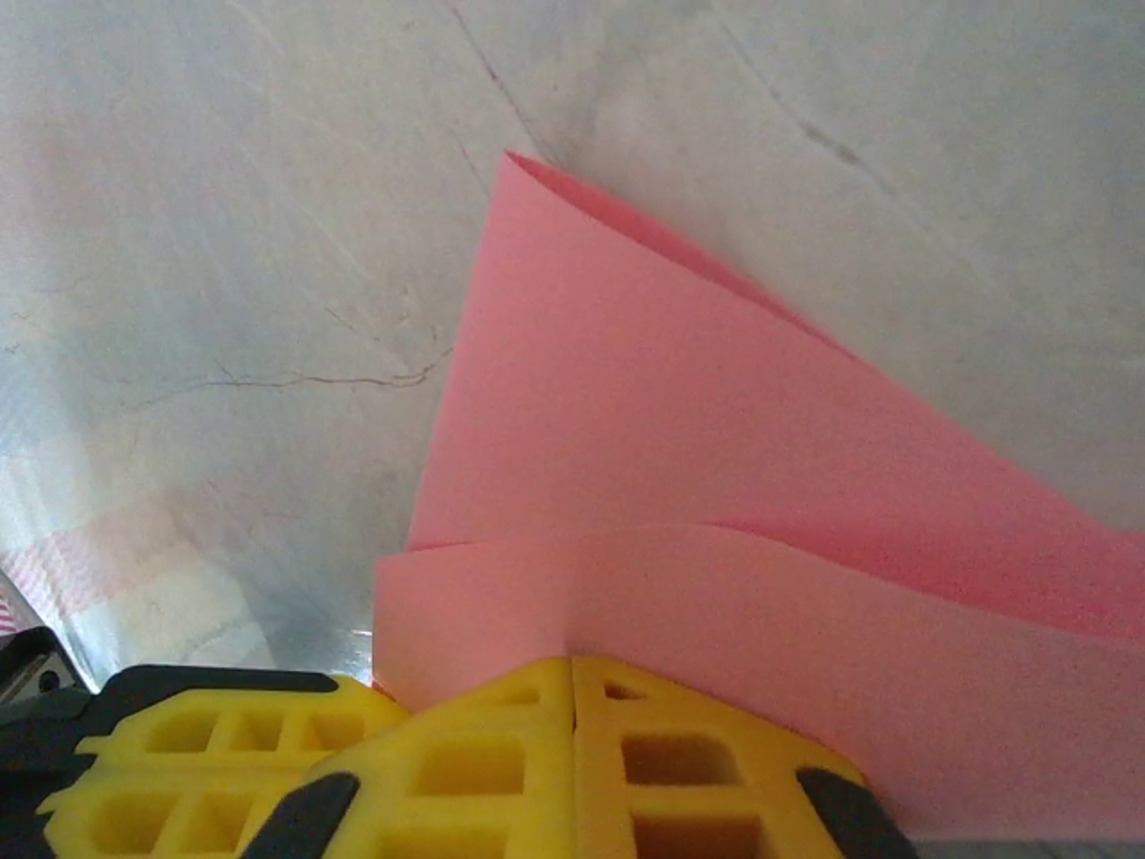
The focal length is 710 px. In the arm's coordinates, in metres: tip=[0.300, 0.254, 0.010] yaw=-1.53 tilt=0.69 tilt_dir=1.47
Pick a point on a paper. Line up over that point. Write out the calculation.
Paper: at (634, 389)
Where the gripper would land: (579, 693)
Error right in the picture ≈ 0.009 m
Error up in the picture ≈ 0.045 m
Picture right, in the arm's axes = (cos(yaw), sin(yaw)) = (cos(-1.53), sin(-1.53)) = (0.041, -0.999)
Picture up, in the arm's axes = (-sin(yaw), cos(yaw)) = (0.999, 0.041)
Move = error right * picture right + error up * picture up = 0.009 * (0.041, -0.999) + 0.045 * (0.999, 0.041) = (0.045, -0.007) m
Goal = tip + move = (0.300, 0.254) + (0.045, -0.007) = (0.345, 0.247) m
Length of the move = sqrt(0.045^2 + (-0.007)^2) = 0.046 m
Already lined up (within 0.02 m)? 0.046 >= 0.02, so no
